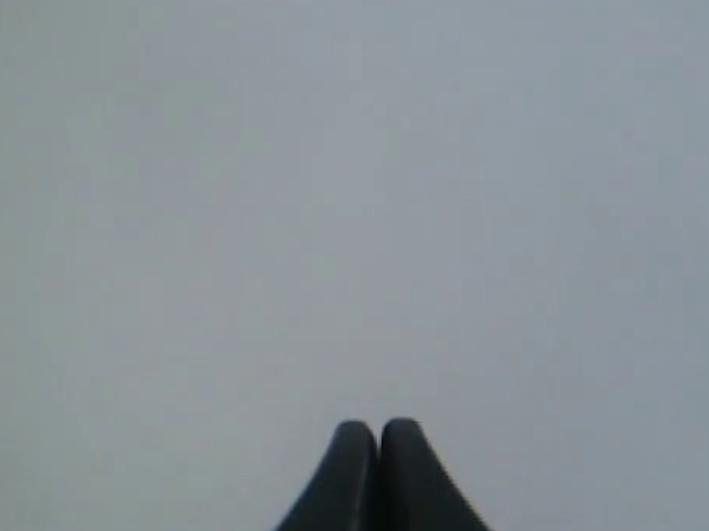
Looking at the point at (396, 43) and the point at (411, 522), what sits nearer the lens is the point at (411, 522).
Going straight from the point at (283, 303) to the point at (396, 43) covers 0.17 meters.
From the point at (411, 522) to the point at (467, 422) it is 0.37 meters.
